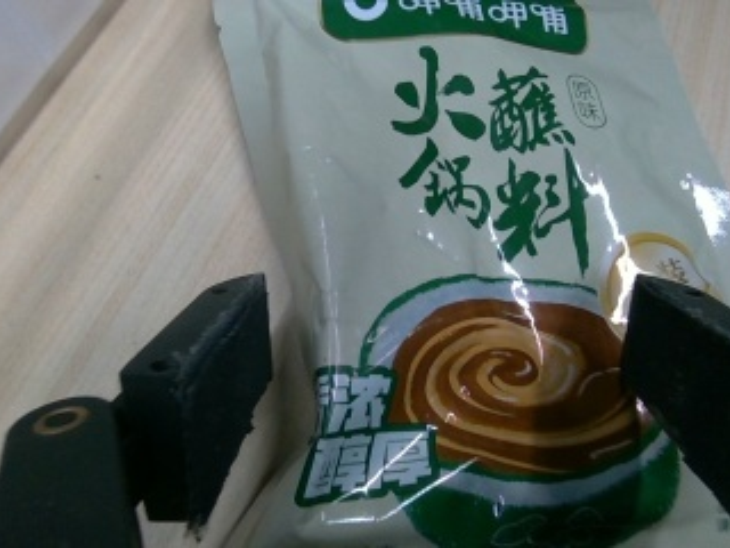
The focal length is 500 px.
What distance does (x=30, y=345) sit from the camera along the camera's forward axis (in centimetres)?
10.8

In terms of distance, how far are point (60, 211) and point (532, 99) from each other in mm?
115

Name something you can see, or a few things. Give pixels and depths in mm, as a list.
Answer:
- flat green-and-cream foil sauce packet [491,297]: 99 mm

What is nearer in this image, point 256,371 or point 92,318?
point 256,371

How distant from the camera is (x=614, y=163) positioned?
0.384 ft

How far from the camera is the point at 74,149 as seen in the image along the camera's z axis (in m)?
0.13

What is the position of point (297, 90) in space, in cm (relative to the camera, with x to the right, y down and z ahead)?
(-1.5, -4.3, 11.7)

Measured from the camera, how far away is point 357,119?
11.4 cm

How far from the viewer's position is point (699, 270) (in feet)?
0.37

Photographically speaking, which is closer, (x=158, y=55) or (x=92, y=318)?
(x=92, y=318)

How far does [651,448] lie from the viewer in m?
0.08

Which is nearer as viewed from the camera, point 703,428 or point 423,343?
point 703,428

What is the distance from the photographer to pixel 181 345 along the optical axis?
0.07 m

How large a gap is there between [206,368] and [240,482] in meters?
0.04

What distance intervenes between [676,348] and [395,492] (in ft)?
0.17

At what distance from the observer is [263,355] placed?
3.51 inches

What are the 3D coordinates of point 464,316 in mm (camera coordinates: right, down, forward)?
(20, 8, 97)

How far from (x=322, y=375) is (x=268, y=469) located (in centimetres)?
2.5
